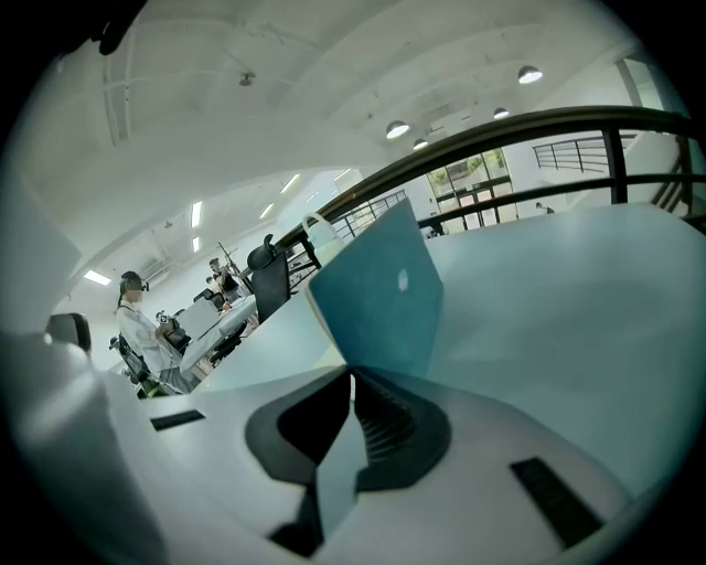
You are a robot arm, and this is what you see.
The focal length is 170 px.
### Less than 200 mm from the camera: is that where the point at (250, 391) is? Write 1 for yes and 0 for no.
0

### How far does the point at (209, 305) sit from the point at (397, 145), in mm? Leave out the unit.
6615

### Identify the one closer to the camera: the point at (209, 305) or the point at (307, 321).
point at (307, 321)

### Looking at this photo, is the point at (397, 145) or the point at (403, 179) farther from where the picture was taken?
point at (397, 145)

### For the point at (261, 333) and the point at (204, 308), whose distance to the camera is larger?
point at (204, 308)

